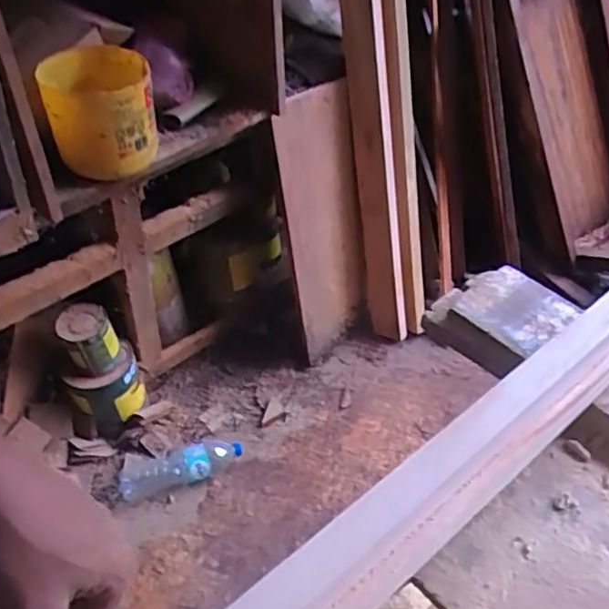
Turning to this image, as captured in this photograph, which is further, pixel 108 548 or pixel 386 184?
pixel 386 184

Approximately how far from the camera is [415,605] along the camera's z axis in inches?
51.68

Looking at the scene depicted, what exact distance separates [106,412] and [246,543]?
0.459 m

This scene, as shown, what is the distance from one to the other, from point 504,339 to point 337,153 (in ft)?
3.361

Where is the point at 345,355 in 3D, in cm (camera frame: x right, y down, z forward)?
(12.0, 14.9, 187.2)

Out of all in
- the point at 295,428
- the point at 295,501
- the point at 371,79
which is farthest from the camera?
the point at 295,428

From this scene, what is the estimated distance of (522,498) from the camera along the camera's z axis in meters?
0.605

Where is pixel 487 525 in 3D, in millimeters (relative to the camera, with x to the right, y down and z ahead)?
(167, 203, 581)

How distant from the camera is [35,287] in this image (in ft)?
4.230

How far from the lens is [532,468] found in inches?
24.51

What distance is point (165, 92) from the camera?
4.130 ft

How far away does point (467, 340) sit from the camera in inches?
29.33

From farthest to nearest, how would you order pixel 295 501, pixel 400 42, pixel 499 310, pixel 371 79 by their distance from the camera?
1. pixel 295 501
2. pixel 371 79
3. pixel 400 42
4. pixel 499 310

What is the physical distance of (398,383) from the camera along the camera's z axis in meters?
1.776

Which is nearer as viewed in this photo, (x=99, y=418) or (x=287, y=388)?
(x=99, y=418)

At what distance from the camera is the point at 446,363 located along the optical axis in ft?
5.943

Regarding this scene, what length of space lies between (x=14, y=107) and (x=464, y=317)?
2.240 ft

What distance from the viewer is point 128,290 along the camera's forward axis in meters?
1.452

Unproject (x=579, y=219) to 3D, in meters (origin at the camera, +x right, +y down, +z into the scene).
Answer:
(0.906, -0.278, 2.114)

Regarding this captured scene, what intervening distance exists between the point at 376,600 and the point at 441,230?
1765mm

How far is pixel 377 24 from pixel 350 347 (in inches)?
37.47

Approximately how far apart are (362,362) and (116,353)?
0.710 m

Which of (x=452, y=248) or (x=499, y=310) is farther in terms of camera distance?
(x=452, y=248)
